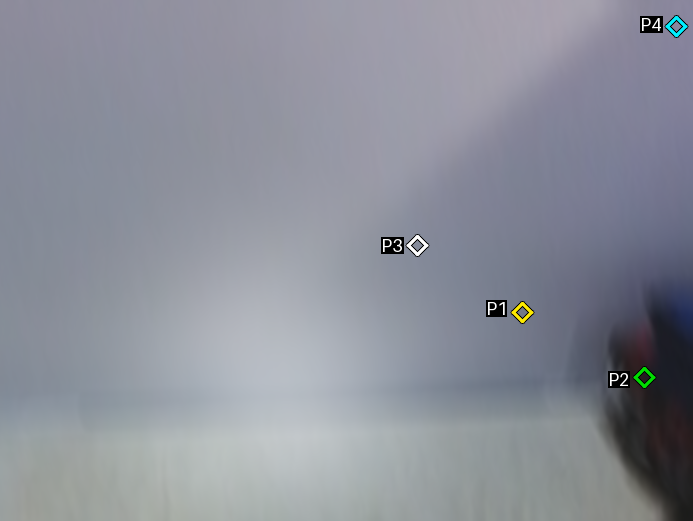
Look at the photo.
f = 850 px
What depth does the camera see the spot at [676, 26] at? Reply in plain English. I'd say 0.691 meters.
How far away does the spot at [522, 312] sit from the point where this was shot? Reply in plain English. 0.803 meters.
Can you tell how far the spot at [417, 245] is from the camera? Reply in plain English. Approximately 0.714 meters.
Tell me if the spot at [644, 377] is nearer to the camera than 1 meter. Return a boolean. true
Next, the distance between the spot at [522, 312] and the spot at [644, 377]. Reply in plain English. Around 0.133 meters.
